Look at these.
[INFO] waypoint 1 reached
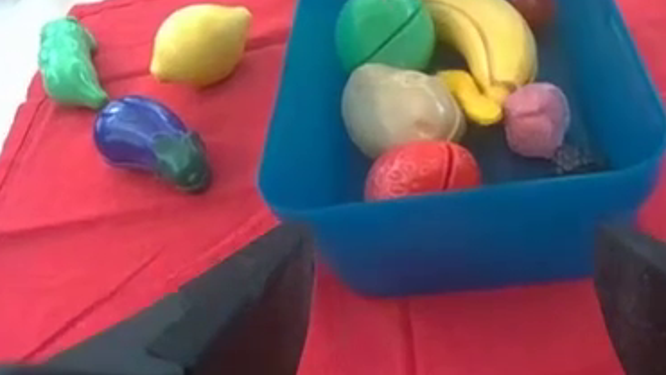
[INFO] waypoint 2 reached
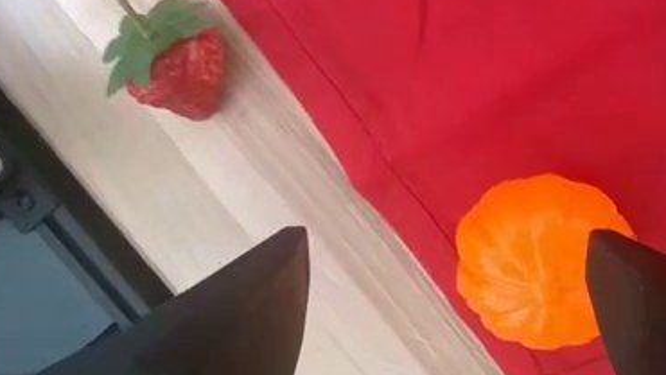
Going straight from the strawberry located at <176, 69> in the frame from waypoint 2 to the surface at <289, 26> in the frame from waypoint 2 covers 3.8 cm.
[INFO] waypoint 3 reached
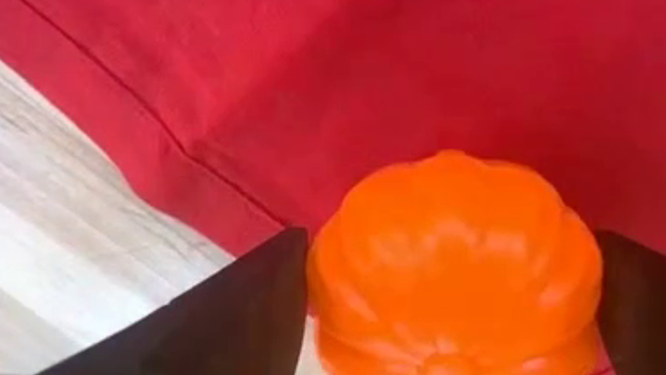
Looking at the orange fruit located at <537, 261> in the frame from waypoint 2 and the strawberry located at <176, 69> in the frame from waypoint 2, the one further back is the strawberry.
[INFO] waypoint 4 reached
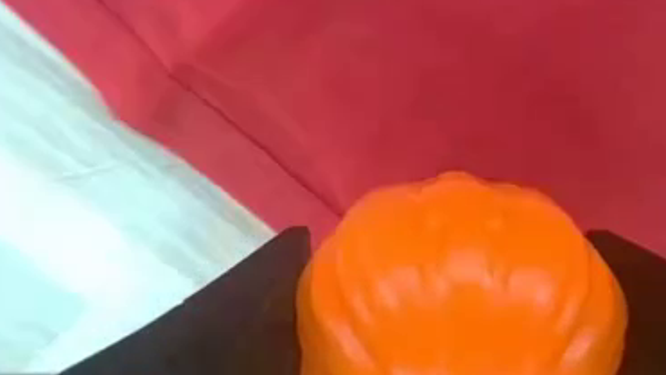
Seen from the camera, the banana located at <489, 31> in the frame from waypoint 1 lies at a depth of 25.9 cm.
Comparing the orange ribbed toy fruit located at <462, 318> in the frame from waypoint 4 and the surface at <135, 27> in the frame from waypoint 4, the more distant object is the surface at <135, 27> in the frame from waypoint 4.
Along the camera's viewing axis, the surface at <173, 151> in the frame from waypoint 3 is 12.4 cm out.
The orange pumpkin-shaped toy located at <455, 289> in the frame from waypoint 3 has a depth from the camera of 8.8 cm.
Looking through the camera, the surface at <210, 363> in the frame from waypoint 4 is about 6.1 cm away.
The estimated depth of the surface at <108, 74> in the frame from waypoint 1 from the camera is 38.1 cm.
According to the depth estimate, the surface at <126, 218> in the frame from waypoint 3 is 13.7 cm from the camera.
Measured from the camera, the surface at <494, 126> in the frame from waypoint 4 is 11.6 cm away.
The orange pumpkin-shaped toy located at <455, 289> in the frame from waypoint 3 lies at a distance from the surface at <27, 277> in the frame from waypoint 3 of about 11.1 cm.
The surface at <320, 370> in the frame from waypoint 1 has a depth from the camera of 21.1 cm.
